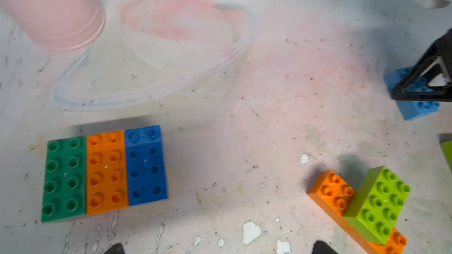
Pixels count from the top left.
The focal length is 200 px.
Q1. Edge to edge, how wide is the green-orange-blue slab (centimeters)?
A1. 6

